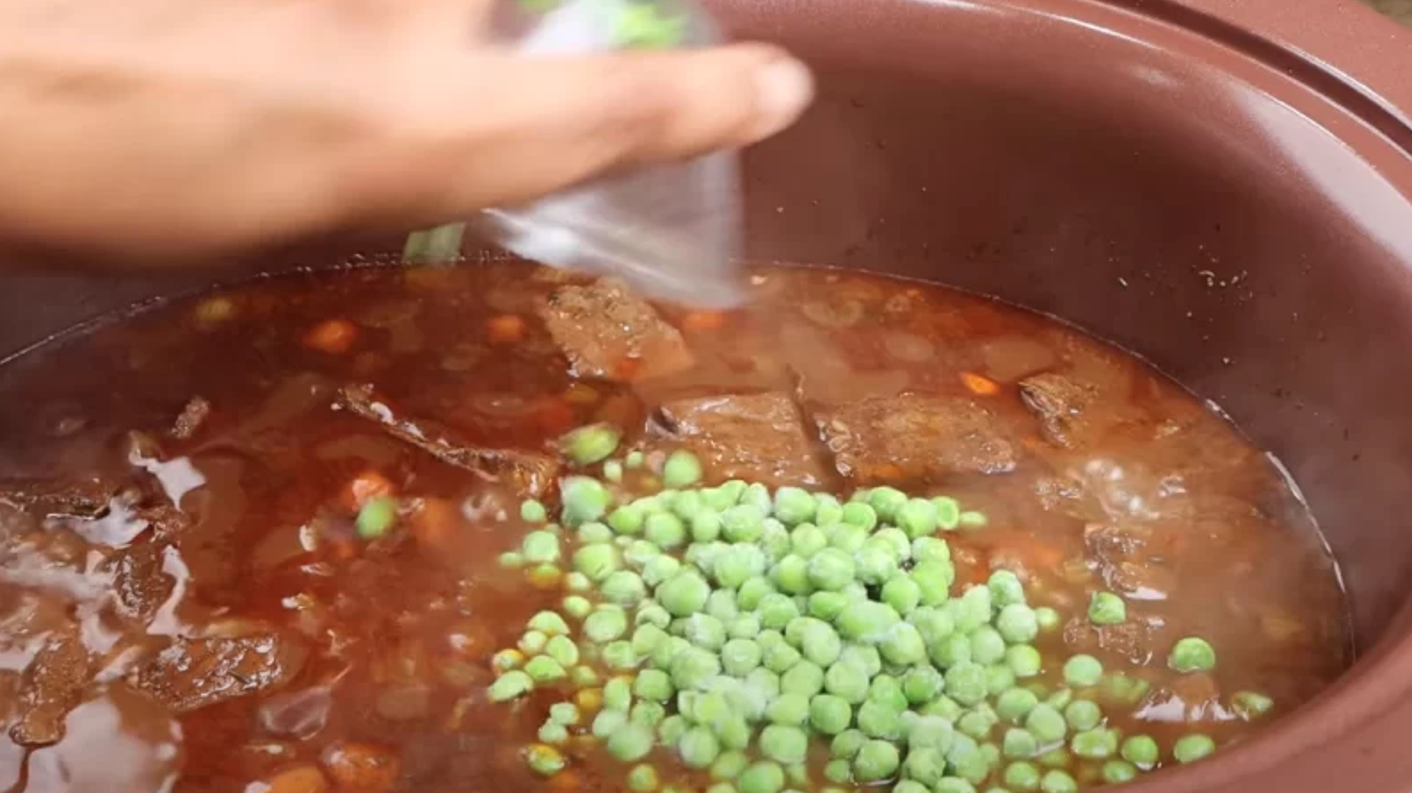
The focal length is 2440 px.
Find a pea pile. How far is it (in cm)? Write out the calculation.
Pixel: (806, 655)
Opposite edges: (505, 562), (1265, 710)
Apparent span = √((1265 − 505)² + (710 − 562)²) = 774 px
Real span ≈ 14.1 cm
Depth = focal length × real span / apparent span = 2440 × 14.1 / 774 = 44.4 cm
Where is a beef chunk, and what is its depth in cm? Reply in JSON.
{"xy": [6, 498], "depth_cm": 47.6}
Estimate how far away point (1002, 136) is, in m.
0.512
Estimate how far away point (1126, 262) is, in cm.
51.4
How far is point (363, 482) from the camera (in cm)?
48.1
